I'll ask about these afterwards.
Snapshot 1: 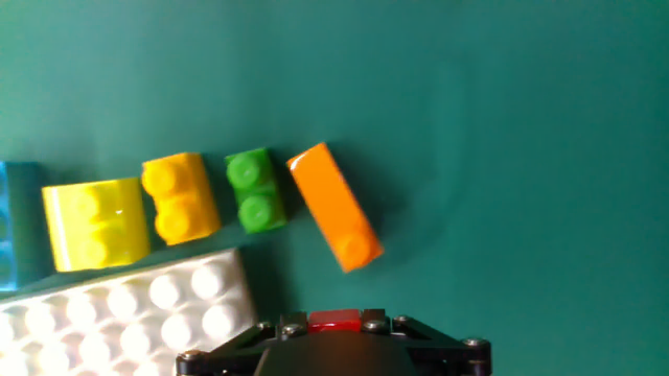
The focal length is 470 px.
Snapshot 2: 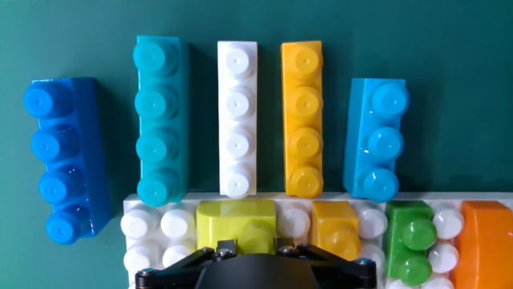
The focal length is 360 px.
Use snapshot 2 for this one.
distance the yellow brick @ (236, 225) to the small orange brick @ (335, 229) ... 7.5 centimeters
